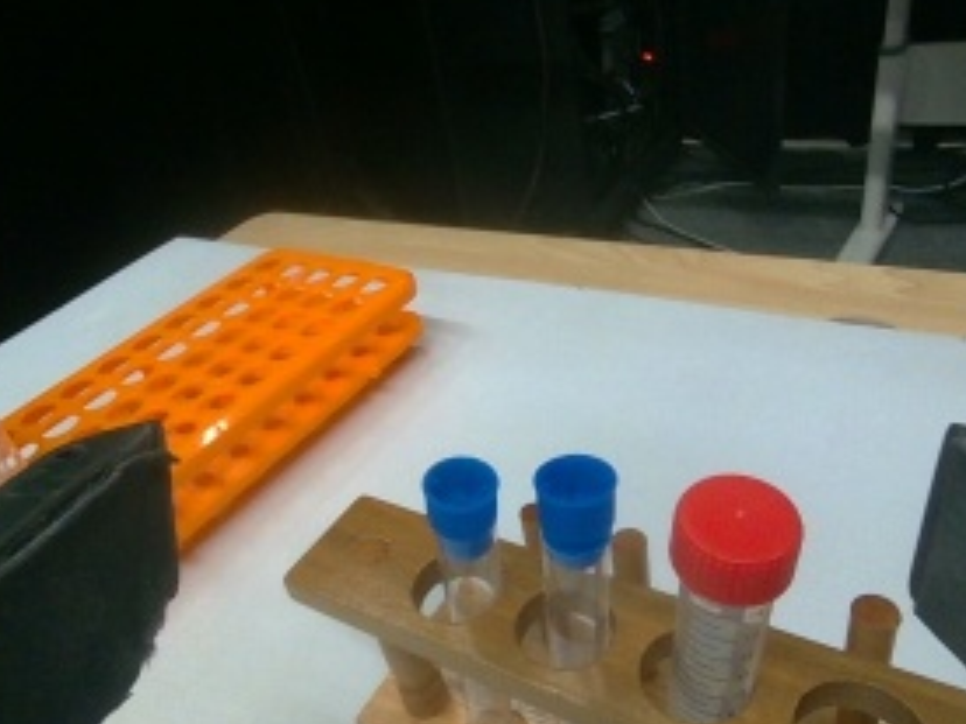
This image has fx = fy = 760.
Prompt: Determine the physical width of the red cap at <736, 522>.
Response: The true width of the red cap at <736, 522> is 2.0 cm.

Prompt: Depth to the wooden tube stand at <365, 575>, please.
Response: From the viewpoint of this photo, the wooden tube stand at <365, 575> is 19.5 cm away.

